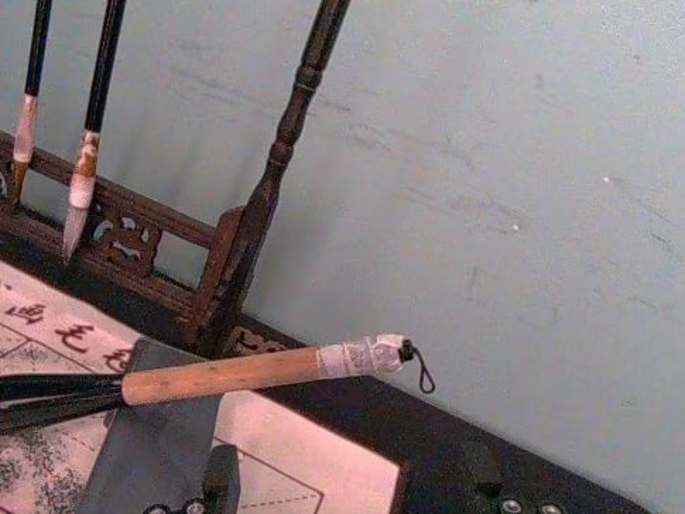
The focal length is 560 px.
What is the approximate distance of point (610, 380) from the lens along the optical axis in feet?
1.334

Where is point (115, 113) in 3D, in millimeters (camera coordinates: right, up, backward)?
(-180, 114, -440)

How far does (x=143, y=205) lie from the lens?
316 millimetres

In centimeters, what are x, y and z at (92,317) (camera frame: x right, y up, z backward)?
(-17.1, -4.1, -37.1)

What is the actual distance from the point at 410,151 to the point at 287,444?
8.35 inches

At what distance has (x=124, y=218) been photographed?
13.02 inches

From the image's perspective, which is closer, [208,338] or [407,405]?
[208,338]

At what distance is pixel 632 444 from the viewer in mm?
417

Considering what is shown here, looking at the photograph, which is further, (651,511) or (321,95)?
(651,511)

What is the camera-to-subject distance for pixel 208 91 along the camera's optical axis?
41.5cm

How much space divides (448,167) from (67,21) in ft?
1.016

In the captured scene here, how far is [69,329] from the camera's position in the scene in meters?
0.353

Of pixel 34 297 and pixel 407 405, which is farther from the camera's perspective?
pixel 407 405

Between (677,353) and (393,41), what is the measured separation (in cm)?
28.9

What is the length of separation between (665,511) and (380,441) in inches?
9.54

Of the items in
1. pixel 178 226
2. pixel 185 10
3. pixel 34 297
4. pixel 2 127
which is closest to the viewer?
pixel 178 226

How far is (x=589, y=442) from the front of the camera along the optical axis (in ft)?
1.396

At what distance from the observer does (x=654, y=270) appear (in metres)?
0.376

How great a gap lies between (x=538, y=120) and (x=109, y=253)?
0.283 metres

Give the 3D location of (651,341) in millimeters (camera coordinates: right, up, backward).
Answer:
(216, -59, -391)

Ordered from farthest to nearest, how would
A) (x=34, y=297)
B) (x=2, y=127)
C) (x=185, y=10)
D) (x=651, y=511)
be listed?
(x=2, y=127) > (x=651, y=511) > (x=185, y=10) > (x=34, y=297)

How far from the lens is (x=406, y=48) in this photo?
0.372 metres

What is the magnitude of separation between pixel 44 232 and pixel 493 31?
0.303m
